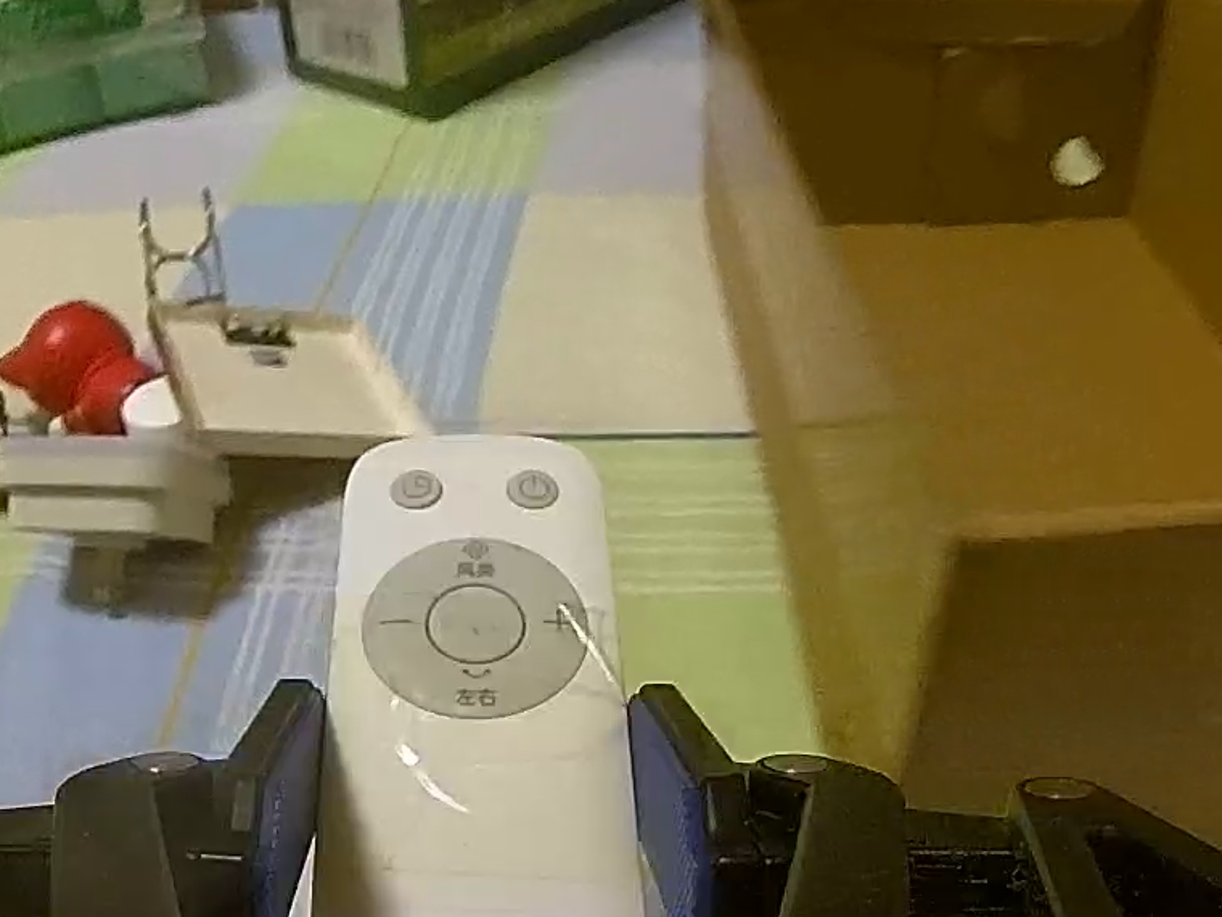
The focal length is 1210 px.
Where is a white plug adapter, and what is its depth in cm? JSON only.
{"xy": [110, 491], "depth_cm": 34.8}
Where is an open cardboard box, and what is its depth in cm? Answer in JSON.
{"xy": [1171, 341], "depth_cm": 42.9}
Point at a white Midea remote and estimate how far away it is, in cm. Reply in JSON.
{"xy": [473, 676], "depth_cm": 14.3}
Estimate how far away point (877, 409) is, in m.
0.227
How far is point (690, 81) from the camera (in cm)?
65.0
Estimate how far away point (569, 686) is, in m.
0.142
